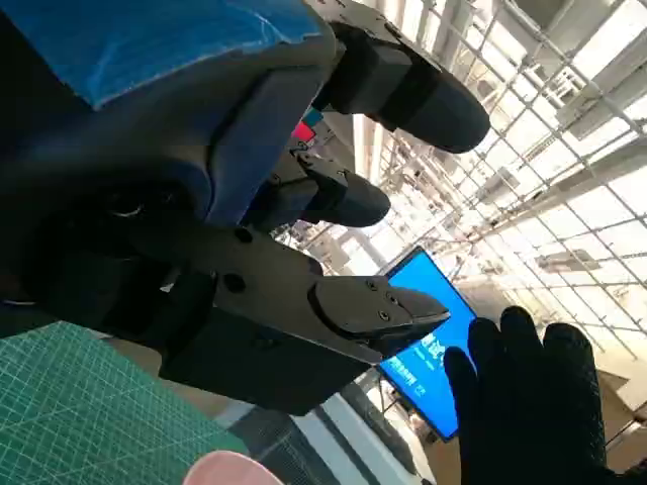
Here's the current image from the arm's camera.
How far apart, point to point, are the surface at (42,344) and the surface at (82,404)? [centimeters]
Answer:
Approximately 6.8cm.
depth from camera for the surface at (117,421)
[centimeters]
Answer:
Approximately 38.0cm.
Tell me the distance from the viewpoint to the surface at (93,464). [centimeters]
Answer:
Approximately 32.2cm.
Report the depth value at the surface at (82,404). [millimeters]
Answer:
Approximately 357mm.
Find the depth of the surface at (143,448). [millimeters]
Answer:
Approximately 384mm.
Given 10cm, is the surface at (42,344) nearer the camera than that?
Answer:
Nope.
